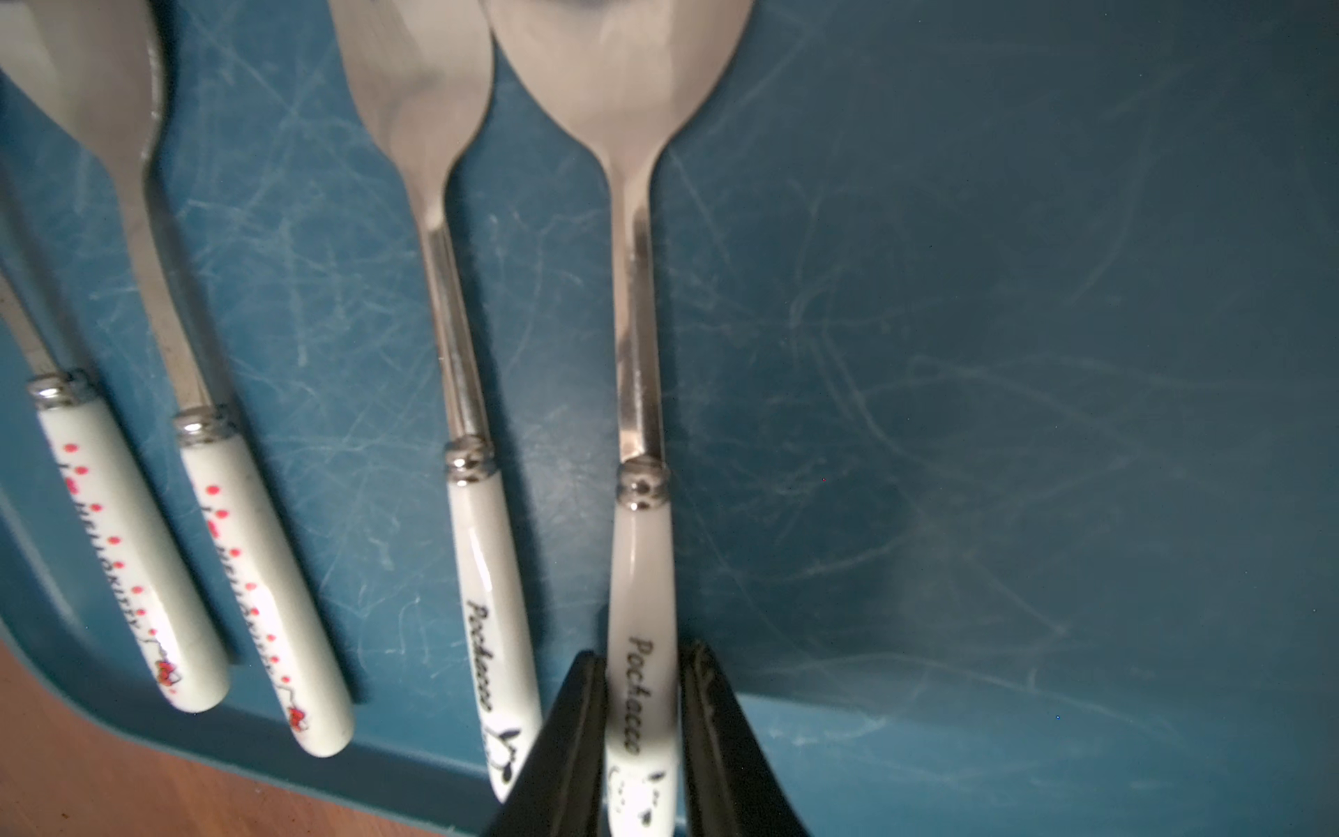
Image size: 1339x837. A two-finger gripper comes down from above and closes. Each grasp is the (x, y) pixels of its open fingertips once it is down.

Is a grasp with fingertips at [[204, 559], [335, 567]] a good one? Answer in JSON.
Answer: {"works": true}

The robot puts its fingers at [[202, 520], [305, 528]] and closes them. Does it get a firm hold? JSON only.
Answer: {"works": true}

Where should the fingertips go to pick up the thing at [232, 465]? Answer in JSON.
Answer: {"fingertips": [[223, 589], [339, 598]]}

